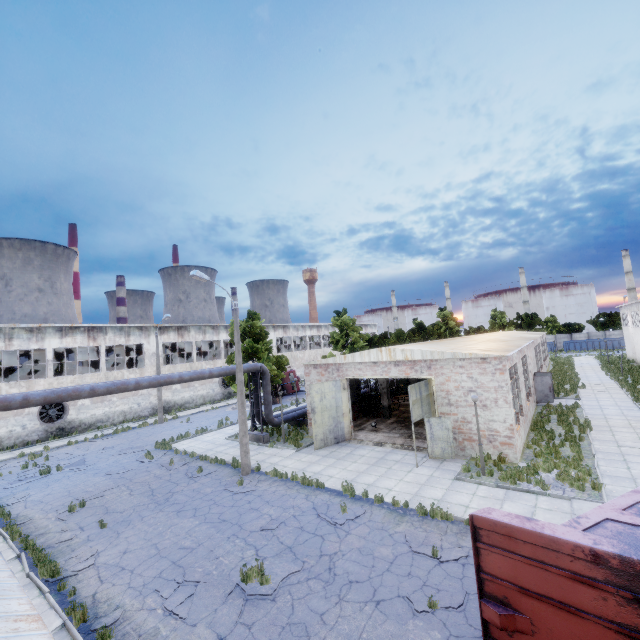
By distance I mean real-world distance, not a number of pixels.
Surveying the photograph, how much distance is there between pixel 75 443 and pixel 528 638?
31340mm

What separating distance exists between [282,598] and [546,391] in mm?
25700

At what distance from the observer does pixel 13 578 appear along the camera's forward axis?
295cm

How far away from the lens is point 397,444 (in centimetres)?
1869

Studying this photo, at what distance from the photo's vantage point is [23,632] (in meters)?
2.25

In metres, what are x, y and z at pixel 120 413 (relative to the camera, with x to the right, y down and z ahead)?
(-20.03, 9.39, 32.12)

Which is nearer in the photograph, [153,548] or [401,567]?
[401,567]

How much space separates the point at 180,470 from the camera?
1780 centimetres

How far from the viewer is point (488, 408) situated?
51.5ft

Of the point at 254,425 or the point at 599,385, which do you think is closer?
the point at 254,425

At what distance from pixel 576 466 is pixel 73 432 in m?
36.8

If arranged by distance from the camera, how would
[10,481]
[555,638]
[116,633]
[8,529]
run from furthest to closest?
[10,481] → [8,529] → [116,633] → [555,638]

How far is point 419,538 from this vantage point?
1003 centimetres

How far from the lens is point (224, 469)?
57.0 ft

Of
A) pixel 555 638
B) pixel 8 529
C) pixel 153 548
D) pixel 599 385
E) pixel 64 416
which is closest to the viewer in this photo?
pixel 555 638

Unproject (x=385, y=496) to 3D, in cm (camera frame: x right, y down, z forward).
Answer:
(264, 710, 1288)

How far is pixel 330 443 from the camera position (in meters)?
19.4

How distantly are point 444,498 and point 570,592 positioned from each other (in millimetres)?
8209

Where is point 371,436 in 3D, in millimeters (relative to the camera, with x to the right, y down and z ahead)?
(3324, 7520, 20656)

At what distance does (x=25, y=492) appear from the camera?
16.4 meters

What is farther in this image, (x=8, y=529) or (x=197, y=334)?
(x=197, y=334)

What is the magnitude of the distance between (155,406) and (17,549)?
2496 cm

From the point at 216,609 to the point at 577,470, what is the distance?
14.8 meters
